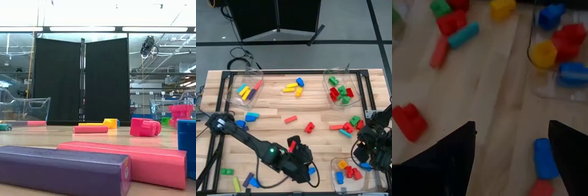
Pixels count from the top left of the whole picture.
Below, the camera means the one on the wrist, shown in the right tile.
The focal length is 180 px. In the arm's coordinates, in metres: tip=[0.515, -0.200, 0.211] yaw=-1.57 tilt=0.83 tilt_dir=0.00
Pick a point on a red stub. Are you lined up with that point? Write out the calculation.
Red stub: at (409, 121)
Going straight down, the gripper lands at: (506, 168)
Error right in the picture ≈ -0.165 m
Error up in the picture ≈ 0.073 m
Picture right, in the arm's axes = (cos(yaw), sin(yaw)) = (cos(-1.57), sin(-1.57)) = (0.001, -1.000)
Picture up, in the arm's axes = (-sin(yaw), cos(yaw)) = (1.000, 0.001)
Move = error right × picture right + error up × picture up = -0.165 × (0.001, -1.000) + 0.073 × (1.000, 0.001) = (0.073, 0.165) m
Target = tip + move = (0.515, -0.200) + (0.073, 0.165) = (0.588, -0.035) m
Length of the move = √(0.073² + 0.165²) = 0.180 m
Lined up (within 0.02 m)? 0.180 ≥ 0.02, so no
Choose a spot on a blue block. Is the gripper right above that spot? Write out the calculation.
Blue block: at (544, 158)
Going straight down, the gripper lands at: (506, 168)
Error right in the picture ≈ 0.055 m
Error up in the picture ≈ 0.010 m
Picture right, in the arm's axes = (cos(yaw), sin(yaw)) = (cos(-1.57), sin(-1.57)) = (0.001, -1.000)
Picture up, in the arm's axes = (-sin(yaw), cos(yaw)) = (1.000, 0.001)
Move = error right × picture right + error up × picture up = 0.055 × (0.001, -1.000) + 0.010 × (1.000, 0.001) = (0.010, -0.055) m
Target = tip + move = (0.515, -0.200) + (0.010, -0.055) = (0.525, -0.255) m
Length of the move = √(0.010² + (-0.055)²) = 0.056 m
Lined up (within 0.02 m)? 0.056 ≥ 0.02, so no
